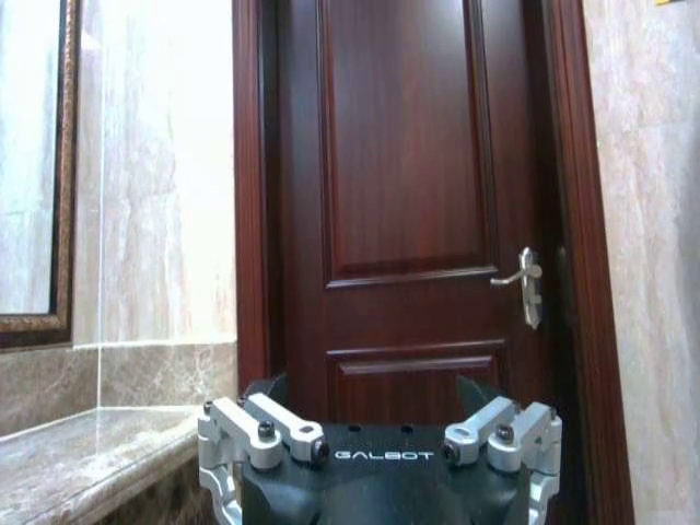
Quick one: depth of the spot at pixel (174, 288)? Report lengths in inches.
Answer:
36.9 in
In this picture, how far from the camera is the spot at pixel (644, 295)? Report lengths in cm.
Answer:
77.6 cm
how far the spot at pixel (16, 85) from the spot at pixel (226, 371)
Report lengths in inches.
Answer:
27.6 in
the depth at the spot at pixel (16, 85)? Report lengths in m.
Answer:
0.830 m
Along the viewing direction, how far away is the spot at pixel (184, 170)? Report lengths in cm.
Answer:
96.3 cm
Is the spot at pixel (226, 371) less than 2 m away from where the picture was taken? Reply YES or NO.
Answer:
YES
